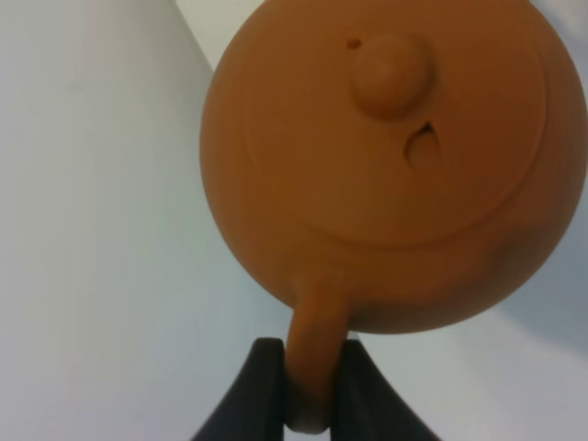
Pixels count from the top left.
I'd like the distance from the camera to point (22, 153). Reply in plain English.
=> I'd say 366 millimetres.
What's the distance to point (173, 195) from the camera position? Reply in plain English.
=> Its depth is about 396 millimetres.
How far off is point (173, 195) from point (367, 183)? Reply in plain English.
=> 313 millimetres
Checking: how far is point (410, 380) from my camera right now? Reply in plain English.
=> I'd say 343 millimetres.
